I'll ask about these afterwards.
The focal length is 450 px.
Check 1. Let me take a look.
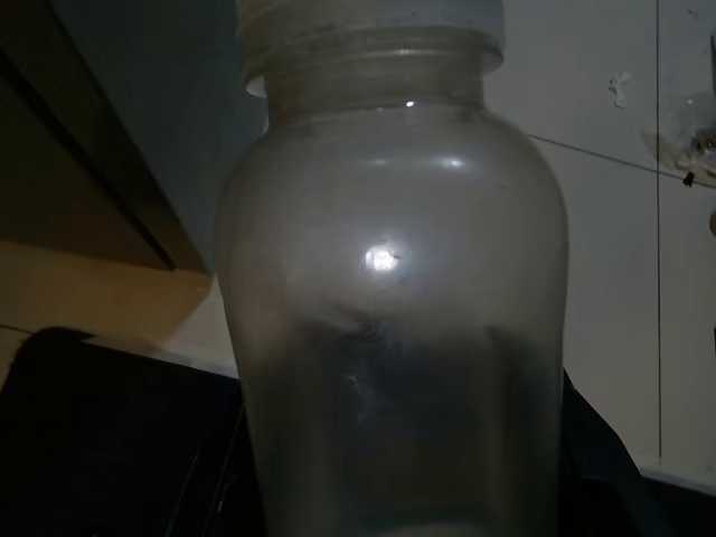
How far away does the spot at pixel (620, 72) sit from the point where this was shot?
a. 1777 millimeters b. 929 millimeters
b
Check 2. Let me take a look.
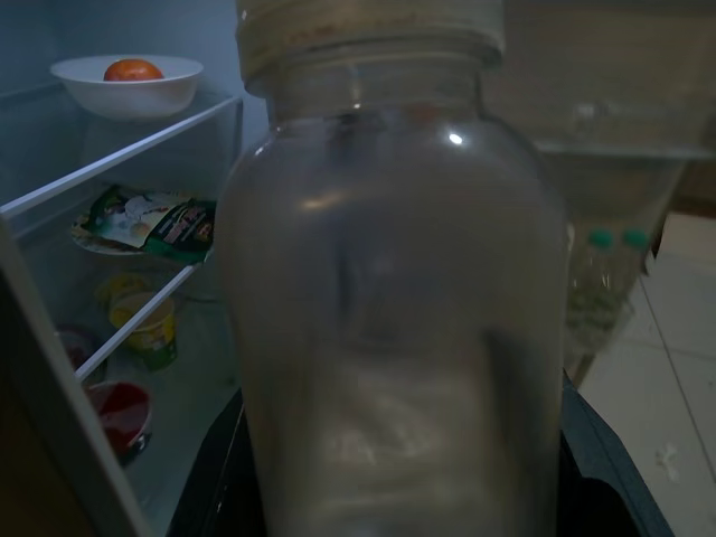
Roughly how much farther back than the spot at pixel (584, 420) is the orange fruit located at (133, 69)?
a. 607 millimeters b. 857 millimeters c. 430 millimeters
c
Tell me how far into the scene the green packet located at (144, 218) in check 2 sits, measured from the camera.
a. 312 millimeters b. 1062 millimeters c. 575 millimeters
c
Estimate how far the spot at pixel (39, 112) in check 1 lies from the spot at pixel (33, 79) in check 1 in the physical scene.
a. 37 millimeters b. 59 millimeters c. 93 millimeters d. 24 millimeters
a
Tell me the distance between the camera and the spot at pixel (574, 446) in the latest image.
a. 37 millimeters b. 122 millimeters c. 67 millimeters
c
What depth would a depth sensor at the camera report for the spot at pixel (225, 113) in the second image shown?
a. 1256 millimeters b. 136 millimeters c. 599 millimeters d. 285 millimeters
c
